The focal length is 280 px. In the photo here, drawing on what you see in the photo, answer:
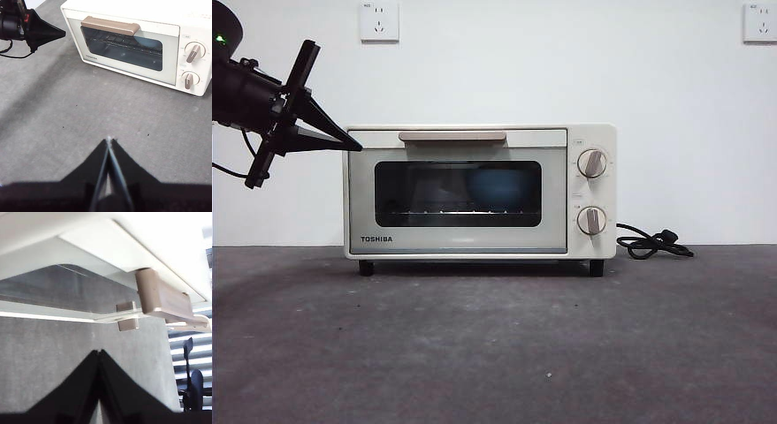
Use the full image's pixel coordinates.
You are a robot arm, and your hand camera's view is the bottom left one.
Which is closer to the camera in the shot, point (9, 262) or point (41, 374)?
point (9, 262)

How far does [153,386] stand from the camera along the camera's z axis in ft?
2.417

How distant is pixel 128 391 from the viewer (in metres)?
0.091

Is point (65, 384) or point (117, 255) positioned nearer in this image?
point (65, 384)

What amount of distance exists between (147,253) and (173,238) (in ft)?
0.158

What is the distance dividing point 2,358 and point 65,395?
0.772 feet

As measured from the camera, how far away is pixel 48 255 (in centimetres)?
12.3

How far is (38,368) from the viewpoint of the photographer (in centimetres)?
34.9

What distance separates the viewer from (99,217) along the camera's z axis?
0.097 meters

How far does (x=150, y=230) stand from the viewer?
127mm

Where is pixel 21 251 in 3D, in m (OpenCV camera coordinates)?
(-0.036, -0.028, 0.115)

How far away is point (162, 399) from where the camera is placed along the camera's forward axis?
0.789m

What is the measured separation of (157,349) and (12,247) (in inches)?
29.94

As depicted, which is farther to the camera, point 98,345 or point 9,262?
point 98,345

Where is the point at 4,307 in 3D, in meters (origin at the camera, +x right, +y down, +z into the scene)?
(-0.093, -0.010, 0.252)

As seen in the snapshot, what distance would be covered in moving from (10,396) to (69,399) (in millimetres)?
242

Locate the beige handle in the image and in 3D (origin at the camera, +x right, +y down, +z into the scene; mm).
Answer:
(162, 303), at (34, -9, 171)

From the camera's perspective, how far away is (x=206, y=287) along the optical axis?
0.313 m
